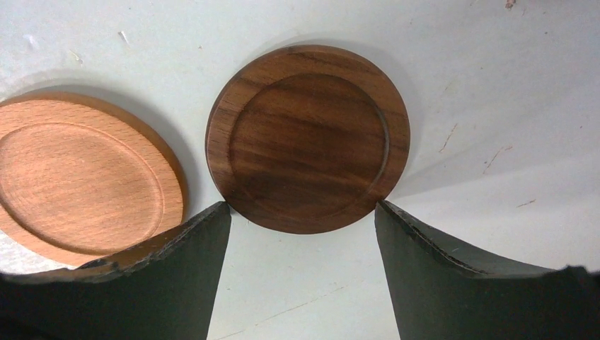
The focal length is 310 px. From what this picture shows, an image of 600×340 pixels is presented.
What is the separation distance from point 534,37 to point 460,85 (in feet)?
0.108

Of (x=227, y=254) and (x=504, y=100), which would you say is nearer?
(x=504, y=100)

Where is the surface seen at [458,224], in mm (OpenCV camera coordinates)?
(87, 30, 168)

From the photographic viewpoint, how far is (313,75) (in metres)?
0.119

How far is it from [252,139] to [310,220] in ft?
0.165

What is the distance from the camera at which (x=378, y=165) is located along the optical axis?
0.140m

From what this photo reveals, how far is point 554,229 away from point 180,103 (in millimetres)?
212

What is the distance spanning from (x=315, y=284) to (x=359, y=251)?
35mm

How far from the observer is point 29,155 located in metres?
0.126

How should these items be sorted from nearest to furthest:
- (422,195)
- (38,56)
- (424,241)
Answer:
1. (424,241)
2. (38,56)
3. (422,195)

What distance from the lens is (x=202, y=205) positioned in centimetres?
15.0

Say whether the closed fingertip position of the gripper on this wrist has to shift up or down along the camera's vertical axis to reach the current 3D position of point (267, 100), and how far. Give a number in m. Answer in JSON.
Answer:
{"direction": "up", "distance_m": 0.045}

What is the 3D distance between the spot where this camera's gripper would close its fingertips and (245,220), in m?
0.030

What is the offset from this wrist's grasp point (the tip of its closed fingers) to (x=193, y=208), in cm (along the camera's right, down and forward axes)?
(-5.3, 0.1, 0.0)

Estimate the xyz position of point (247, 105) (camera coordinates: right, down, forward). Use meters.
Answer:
(-0.022, -0.027, 0.123)

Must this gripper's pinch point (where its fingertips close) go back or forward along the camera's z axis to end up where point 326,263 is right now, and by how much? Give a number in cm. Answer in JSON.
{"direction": "forward", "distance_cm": 2.5}

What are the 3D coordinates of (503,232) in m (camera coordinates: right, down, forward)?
(0.116, 0.035, 0.173)

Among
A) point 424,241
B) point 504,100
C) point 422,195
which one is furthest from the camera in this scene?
point 422,195

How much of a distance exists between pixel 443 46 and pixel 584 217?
0.138 metres

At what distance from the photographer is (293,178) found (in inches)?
5.51

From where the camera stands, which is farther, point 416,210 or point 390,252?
point 416,210

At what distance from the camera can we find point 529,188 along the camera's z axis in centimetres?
15.9

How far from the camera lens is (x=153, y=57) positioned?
11.6 cm

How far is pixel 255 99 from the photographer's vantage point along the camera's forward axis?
12.2 centimetres

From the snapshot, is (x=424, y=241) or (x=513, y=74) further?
(x=513, y=74)

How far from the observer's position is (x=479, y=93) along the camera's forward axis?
13.3 centimetres

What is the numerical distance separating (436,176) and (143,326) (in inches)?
5.36
